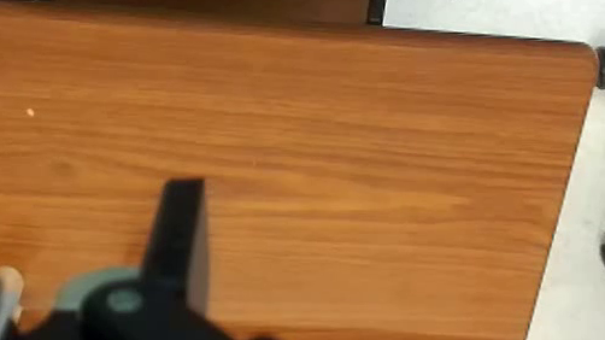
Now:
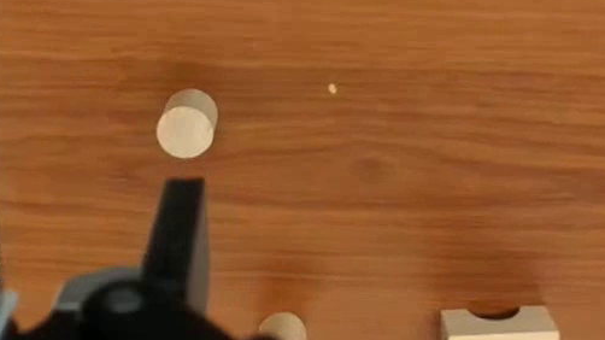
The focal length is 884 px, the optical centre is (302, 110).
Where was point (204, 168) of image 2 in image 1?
out of view
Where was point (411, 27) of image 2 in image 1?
[85, 72]
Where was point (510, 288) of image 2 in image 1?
hidden
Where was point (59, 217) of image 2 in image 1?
out of view
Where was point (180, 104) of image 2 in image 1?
out of view
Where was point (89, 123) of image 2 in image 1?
out of view
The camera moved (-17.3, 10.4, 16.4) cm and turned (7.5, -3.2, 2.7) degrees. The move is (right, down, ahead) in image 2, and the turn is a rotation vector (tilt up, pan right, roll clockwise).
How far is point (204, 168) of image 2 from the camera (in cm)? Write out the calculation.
Match in image 1: out of view, so can't triangulate
Depth ≈ 49.1 cm
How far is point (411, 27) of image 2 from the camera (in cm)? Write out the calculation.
Match in image 1: (85, 72)
Lens distortion: small
With the camera's turn undone = (85, 72) rotated by (-7.5, 3.2, -2.7) degrees = (137, 197)
Parallax in x = 137 - 411 = -274 px
Pixels from centre = 137 - 302 = -165 px
Depth = (focal length · move right - pixels from centre · move ahead) / parallax = (884 · (-17.3) - (-165) · 16.4) / (-274) = (-15293.2 - (-2706)) / (-274) = -12587.2 / (-274) = 45.9 cm
